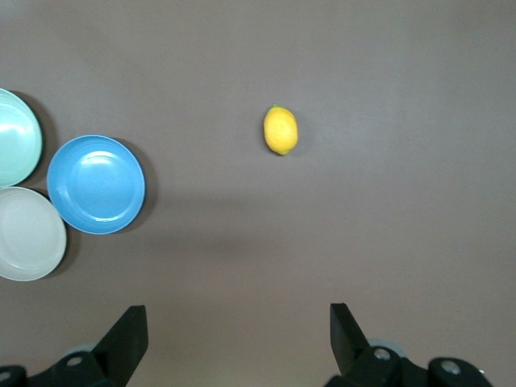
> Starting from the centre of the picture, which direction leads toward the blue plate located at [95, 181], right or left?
Left
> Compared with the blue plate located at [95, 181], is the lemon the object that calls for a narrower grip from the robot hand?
Yes
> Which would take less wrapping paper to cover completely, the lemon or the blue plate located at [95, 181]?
The lemon
